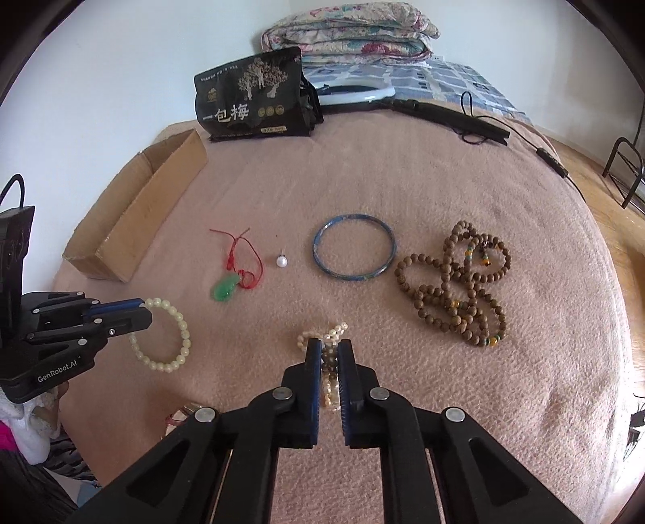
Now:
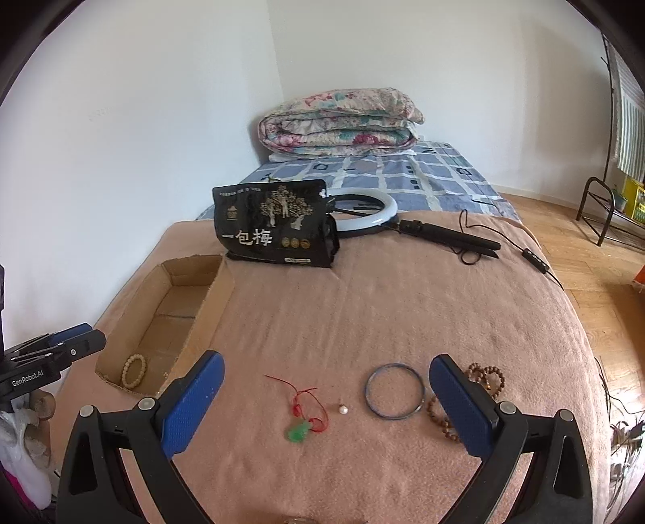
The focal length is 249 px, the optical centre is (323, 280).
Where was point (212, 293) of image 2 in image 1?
[175, 158]
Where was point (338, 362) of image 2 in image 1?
[291, 211]
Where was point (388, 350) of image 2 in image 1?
[353, 200]
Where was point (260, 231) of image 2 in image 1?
[238, 106]
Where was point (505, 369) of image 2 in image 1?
[512, 248]
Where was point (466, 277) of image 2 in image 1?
[465, 151]
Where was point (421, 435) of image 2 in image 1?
[382, 308]
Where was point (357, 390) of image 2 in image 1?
[305, 240]
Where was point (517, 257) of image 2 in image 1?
[531, 153]
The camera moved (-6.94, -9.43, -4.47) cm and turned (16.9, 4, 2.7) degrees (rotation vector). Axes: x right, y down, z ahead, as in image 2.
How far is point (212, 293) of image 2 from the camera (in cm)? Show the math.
Same point in image 1: (175, 158)
Lens distortion: too large to triangulate
Estimated depth ≈ 33.4 cm
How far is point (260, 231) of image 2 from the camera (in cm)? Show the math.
Same point in image 1: (238, 106)
Lens distortion: too large to triangulate
Estimated depth ≈ 43.4 cm
